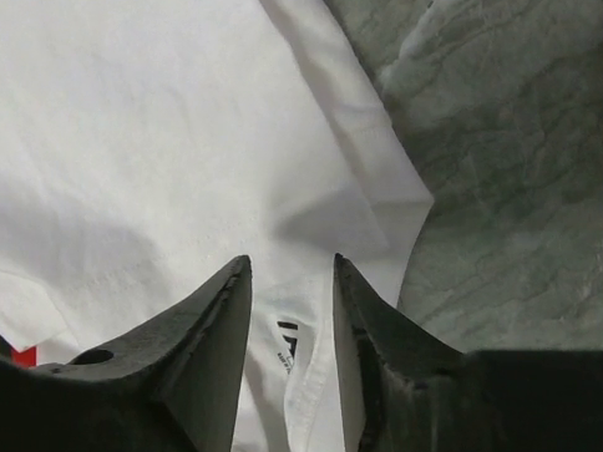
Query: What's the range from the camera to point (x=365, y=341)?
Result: I'd say 8.4 centimetres.
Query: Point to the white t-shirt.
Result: (x=85, y=97)
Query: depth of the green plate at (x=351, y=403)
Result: This image doesn't seem to have a green plate in it.
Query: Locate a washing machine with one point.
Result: There isn't a washing machine in this view.
